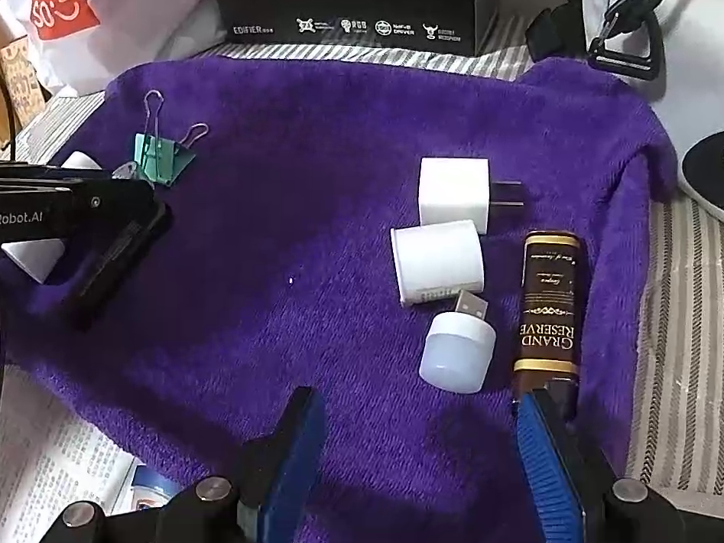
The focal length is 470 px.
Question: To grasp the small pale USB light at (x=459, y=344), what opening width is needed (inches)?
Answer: That'd be about 0.9 in.

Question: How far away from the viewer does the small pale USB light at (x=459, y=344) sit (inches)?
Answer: It's roughly 6.0 in from the lens.

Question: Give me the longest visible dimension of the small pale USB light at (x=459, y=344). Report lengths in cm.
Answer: About 3.5 cm.

